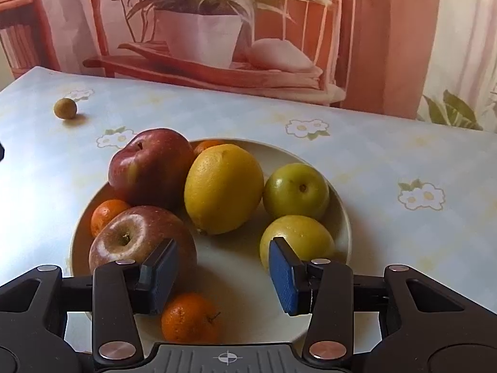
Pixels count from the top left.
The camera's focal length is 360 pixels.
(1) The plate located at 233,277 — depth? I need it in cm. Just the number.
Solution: 23.7
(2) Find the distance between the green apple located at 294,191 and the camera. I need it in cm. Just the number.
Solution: 23.9
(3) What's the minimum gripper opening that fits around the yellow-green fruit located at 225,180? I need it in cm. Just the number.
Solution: 5.2
